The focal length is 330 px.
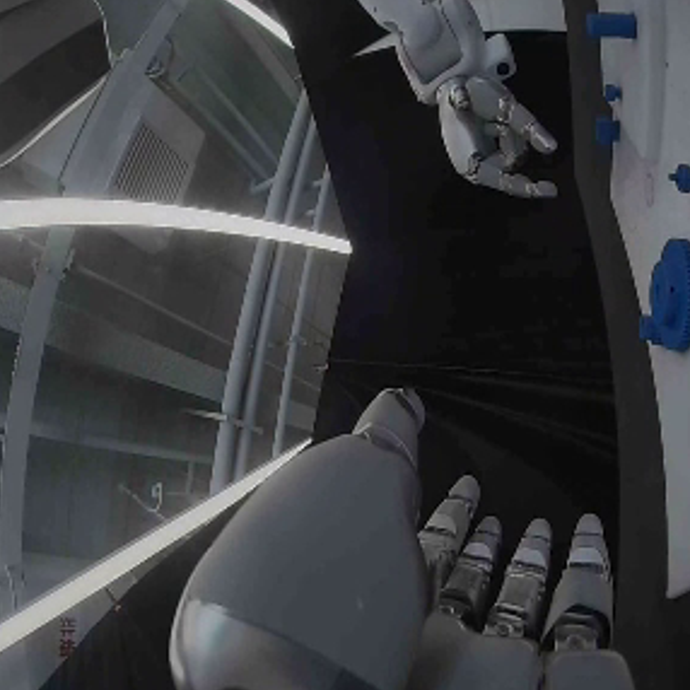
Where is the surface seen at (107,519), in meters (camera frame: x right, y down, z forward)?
(-1.707, 0.913, 1.847)

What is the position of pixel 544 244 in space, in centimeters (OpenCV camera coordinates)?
(78.5, -34.7, 117.0)

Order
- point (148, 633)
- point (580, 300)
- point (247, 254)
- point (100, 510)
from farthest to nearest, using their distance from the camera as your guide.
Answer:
point (247, 254) > point (100, 510) > point (580, 300) > point (148, 633)

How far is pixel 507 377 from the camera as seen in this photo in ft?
3.450

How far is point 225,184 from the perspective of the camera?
2.730m

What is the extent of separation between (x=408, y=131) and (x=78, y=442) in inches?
93.99

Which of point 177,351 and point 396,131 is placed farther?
point 177,351

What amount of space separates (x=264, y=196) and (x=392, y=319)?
81.49 inches

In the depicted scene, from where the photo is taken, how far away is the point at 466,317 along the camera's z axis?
124.9 centimetres

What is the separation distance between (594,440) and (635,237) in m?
0.731

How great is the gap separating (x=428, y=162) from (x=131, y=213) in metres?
1.374

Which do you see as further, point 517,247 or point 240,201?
point 240,201

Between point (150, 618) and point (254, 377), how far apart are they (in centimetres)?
150.8

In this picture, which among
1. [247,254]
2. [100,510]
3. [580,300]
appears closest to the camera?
[580,300]

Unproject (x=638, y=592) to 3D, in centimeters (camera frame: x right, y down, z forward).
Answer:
(24.8, 15.5, 17.3)

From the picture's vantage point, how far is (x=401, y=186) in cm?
155.3

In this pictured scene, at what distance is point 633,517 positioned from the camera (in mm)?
216

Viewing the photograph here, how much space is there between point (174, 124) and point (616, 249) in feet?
10.049

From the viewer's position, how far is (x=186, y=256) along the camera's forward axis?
2.251 metres

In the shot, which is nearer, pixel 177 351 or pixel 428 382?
pixel 428 382

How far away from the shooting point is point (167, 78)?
2.299 m

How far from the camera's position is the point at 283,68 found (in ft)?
8.645

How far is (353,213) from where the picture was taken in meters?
1.770
